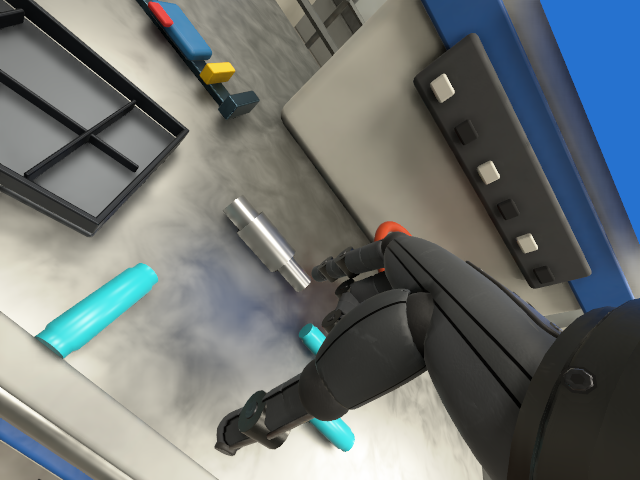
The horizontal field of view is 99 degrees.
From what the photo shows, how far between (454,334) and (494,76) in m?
0.488

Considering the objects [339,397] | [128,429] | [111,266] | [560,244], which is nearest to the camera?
[339,397]

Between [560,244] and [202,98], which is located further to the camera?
[560,244]

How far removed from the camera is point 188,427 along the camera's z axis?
26.6cm

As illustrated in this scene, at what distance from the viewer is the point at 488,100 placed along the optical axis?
423 millimetres

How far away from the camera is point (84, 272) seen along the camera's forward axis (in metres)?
0.254

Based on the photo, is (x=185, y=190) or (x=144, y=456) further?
(x=185, y=190)

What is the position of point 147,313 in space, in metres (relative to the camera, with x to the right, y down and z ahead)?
(-0.174, 0.074, 0.278)

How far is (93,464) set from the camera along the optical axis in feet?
0.699

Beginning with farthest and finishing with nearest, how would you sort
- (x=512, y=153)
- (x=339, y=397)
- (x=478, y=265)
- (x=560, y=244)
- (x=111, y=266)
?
(x=478, y=265), (x=560, y=244), (x=512, y=153), (x=111, y=266), (x=339, y=397)

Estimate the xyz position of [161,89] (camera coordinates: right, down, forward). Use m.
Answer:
(-0.230, -0.218, 0.400)

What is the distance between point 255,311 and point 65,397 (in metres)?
0.197

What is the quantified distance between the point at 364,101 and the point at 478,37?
0.615 ft

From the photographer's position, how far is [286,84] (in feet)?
2.281

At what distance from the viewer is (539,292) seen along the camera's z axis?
0.590 m

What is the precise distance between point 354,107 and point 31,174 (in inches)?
18.28

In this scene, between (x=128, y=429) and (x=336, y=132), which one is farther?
(x=336, y=132)

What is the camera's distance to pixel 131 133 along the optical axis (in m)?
0.331

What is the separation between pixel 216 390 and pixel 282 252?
0.181 metres

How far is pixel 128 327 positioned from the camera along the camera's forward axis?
0.859ft

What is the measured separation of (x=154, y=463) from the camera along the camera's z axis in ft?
0.734

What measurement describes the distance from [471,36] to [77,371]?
58.9 centimetres

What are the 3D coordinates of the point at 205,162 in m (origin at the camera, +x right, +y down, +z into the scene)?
(-0.169, -0.114, 0.407)
